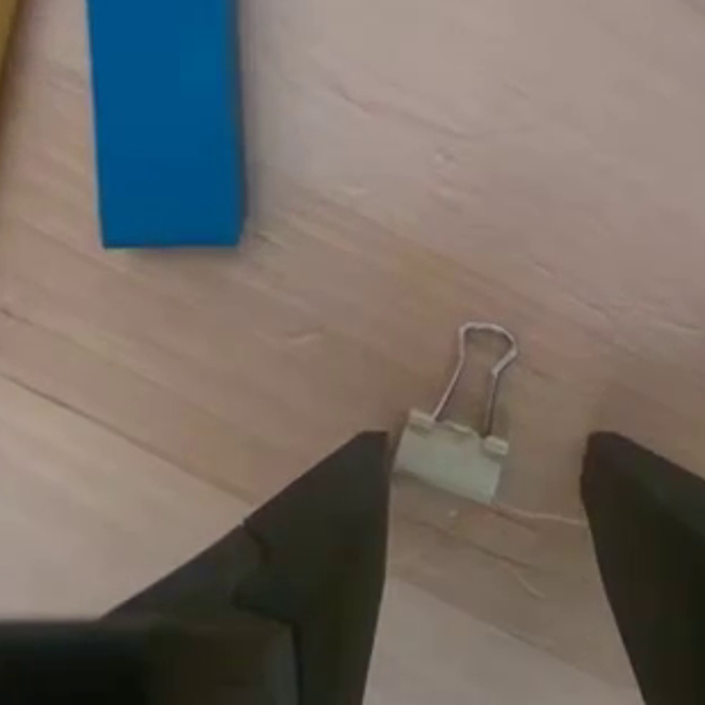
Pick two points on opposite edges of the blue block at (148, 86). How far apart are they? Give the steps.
Physical size ~ 2.1 cm
Opposite edges: (93, 88), (241, 83)
Size in pixels = sqrt((241 - 93)**2 + (88 - 83)**2) = 148 px
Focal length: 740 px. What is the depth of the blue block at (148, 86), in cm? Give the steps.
Distance = focal length * physical size / size in pixels = 740 * 2.1 / 148 = 10.5 cm
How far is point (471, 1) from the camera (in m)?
0.104
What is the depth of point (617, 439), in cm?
10.7
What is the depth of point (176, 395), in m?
0.112
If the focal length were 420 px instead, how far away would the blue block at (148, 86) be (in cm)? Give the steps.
Distance = focal length * physical size / size in pixels = 420 * 2.1 / 148 = 6.0 cm
